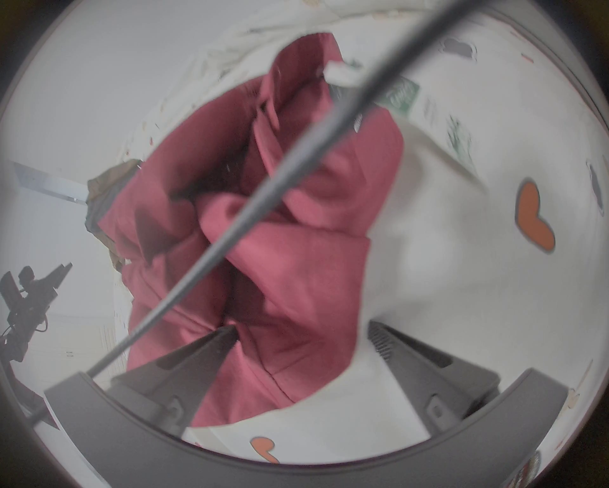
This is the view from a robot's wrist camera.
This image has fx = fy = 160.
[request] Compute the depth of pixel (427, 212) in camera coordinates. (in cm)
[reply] It's about 7.4 cm away.
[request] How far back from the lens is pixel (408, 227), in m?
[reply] Around 0.078 m.
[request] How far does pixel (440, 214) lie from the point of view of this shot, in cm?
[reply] Pixel (440, 214) sits about 7.1 cm away.
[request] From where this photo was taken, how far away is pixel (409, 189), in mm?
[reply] 80 mm, roughly.
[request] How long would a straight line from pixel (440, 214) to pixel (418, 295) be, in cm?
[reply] Best guess: 4.4 cm.
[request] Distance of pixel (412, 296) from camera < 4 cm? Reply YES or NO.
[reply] NO
